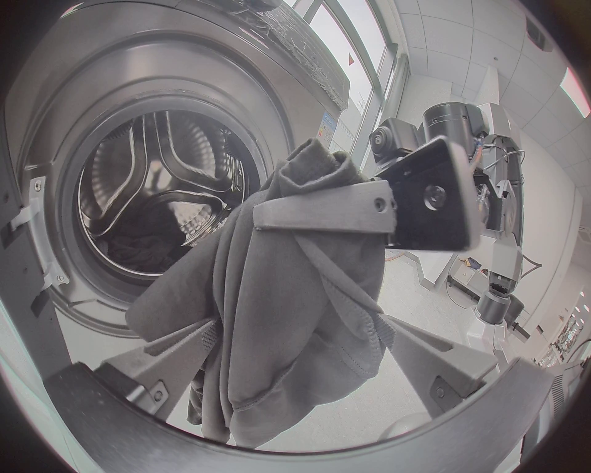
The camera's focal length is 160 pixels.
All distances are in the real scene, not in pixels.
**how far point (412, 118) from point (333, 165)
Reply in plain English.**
They're about 2.719 metres apart.

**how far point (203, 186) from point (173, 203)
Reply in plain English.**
They're about 0.107 metres apart.

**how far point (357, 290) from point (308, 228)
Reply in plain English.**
They're about 0.040 metres apart.

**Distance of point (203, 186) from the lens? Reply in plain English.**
It's roughly 0.451 metres from the lens.

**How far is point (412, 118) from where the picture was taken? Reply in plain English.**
Depth: 1.578 metres.

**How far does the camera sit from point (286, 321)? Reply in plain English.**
Around 0.080 metres.

